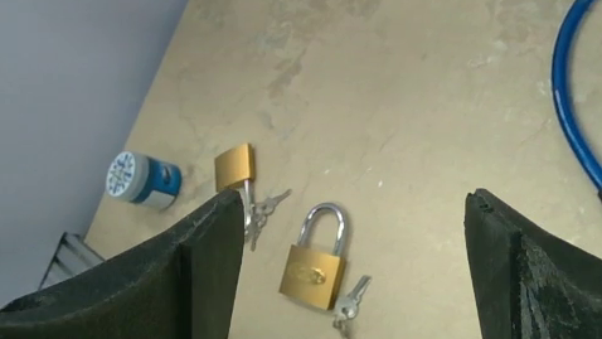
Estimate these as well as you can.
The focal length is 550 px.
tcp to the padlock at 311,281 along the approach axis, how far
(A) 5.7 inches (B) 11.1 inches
A
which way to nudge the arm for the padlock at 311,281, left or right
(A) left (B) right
A
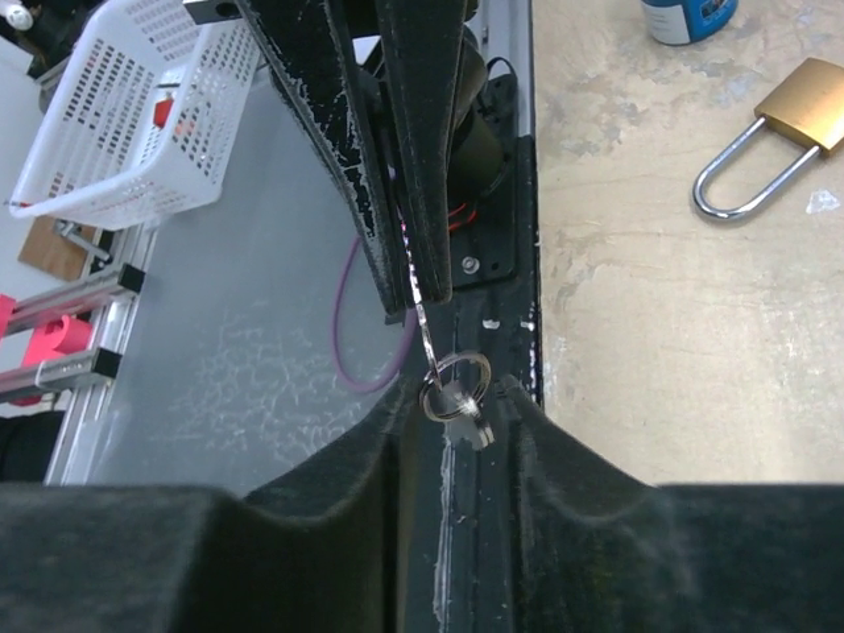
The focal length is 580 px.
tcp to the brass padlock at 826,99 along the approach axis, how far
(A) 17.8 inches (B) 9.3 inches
B
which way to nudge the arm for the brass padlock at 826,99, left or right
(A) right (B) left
A
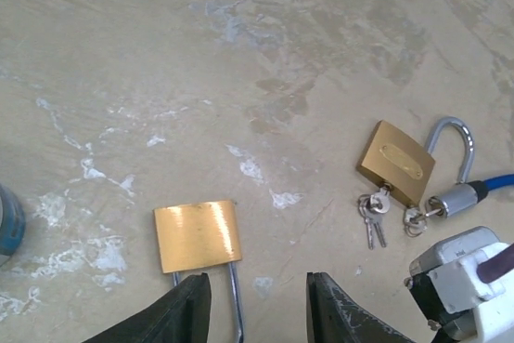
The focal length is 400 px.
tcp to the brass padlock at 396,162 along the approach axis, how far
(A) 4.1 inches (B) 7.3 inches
B
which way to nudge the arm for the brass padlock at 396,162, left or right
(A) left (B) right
B
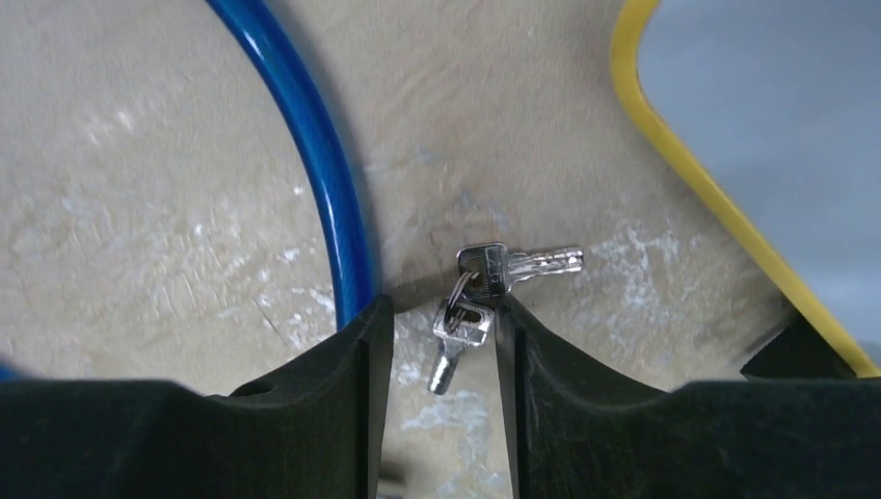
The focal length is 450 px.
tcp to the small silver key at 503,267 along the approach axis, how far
0.3 inches
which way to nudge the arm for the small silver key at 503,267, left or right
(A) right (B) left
A
